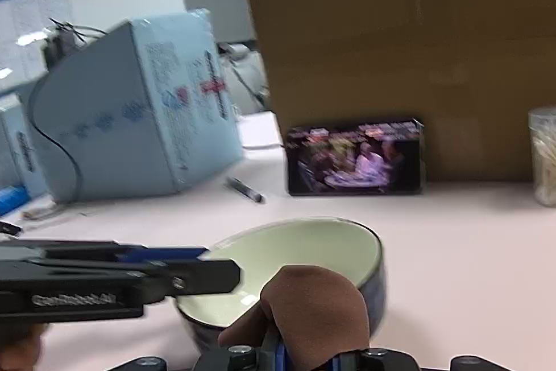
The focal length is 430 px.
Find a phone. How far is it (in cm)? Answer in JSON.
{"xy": [344, 157], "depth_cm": 45.1}
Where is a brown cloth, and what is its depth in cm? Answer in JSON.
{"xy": [319, 314], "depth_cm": 11.6}
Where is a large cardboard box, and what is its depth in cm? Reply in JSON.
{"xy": [458, 16], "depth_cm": 34.0}
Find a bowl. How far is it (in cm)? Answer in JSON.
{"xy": [348, 247], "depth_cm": 24.6}
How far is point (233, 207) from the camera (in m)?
0.511
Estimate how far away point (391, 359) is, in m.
0.095
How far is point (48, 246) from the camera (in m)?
0.214
